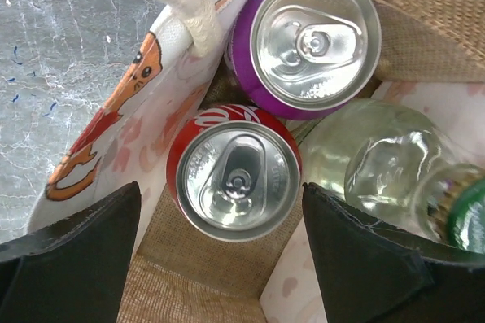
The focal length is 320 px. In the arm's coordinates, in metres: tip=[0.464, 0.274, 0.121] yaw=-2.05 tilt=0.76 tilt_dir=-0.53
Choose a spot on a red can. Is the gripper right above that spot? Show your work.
Red can: pixel (234, 177)
Spot straight below the gripper: (220, 193)
Offset right in the picture ≈ 0.006 m
Offset up in the picture ≈ 0.011 m
Picture right, in the arm's axes = (cos(yaw), sin(yaw)) = (cos(-2.05), sin(-2.05)) = (-0.461, -0.887)
Picture up, in the arm's axes = (-sin(yaw), cos(yaw)) = (0.887, -0.461)
Move = offset right · picture right + offset up · picture up = 0.006 · (-0.461, -0.887) + 0.011 · (0.887, -0.461) = (0.007, -0.010) m
New position = tip + move = (0.464, 0.274) + (0.007, -0.010) = (0.471, 0.264) m
Distance to move = √(0.007² + (-0.010)²) = 0.012 m
Lined up (within 0.02 m)? 0.012 < 0.02, so yes
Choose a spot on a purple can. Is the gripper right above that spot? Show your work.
Purple can: pixel (306, 41)
Spot straight below the gripper: (220, 193)
Offset right in the picture ≈ 0.034 m
Offset up in the picture ≈ 0.067 m
Picture right, in the arm's axes = (cos(yaw), sin(yaw)) = (cos(-2.05), sin(-2.05)) = (-0.461, -0.887)
Picture up, in the arm's axes = (-sin(yaw), cos(yaw)) = (0.887, -0.461)
Move = offset right · picture right + offset up · picture up = 0.034 · (-0.461, -0.887) + 0.067 · (0.887, -0.461) = (0.044, -0.061) m
New position = tip + move = (0.464, 0.274) + (0.044, -0.061) = (0.508, 0.213) m
Distance to move = √(0.044² + (-0.061)²) = 0.075 m
Lined up (within 0.02 m)? 0.075 ≥ 0.02, so no
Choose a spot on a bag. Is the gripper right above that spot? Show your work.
Bag: pixel (200, 303)
Spot straight below the gripper: (220, 193)
Offset right in the picture ≈ -0.012 m
Offset up in the picture ≈ -0.099 m
Picture right, in the arm's axes = (cos(yaw), sin(yaw)) = (cos(-2.05), sin(-2.05)) = (-0.461, -0.887)
Picture up, in the arm's axes = (-sin(yaw), cos(yaw)) = (0.887, -0.461)
Move = offset right · picture right + offset up · picture up = -0.012 · (-0.461, -0.887) + (-0.099) · (0.887, -0.461) = (-0.082, 0.056) m
New position = tip + move = (0.464, 0.274) + (-0.082, 0.056) = (0.382, 0.330) m
Distance to move = √((-0.082)² + 0.056²) = 0.099 m
Lined up (within 0.02 m)? 0.099 ≥ 0.02, so no
